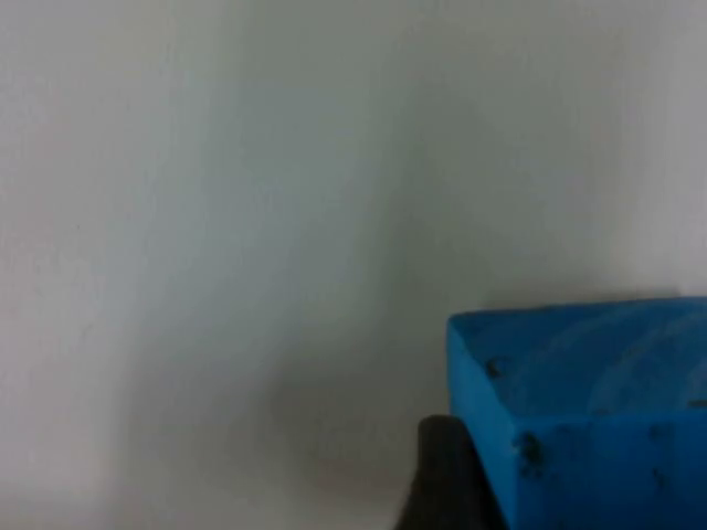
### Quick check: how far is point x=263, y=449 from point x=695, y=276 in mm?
98 millimetres

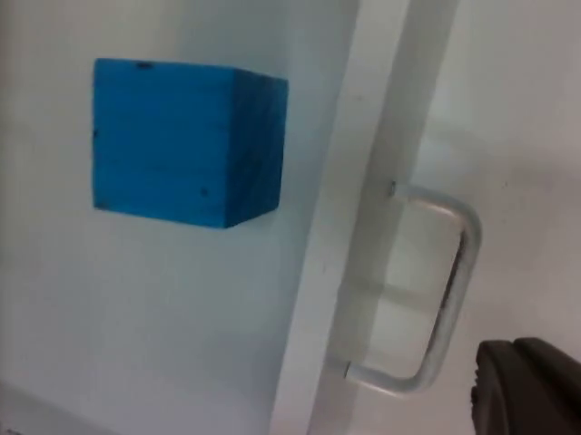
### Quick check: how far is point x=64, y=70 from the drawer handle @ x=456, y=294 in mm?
198 millimetres

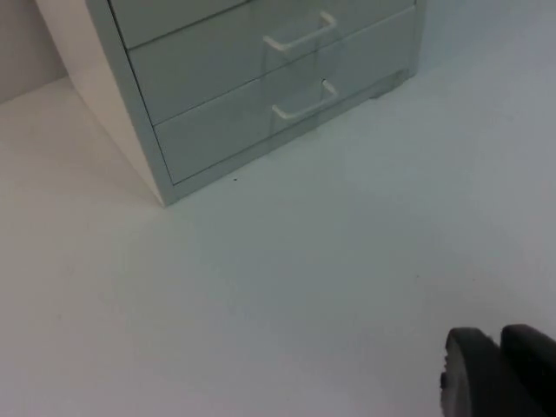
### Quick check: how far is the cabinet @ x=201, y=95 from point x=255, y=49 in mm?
66 millimetres

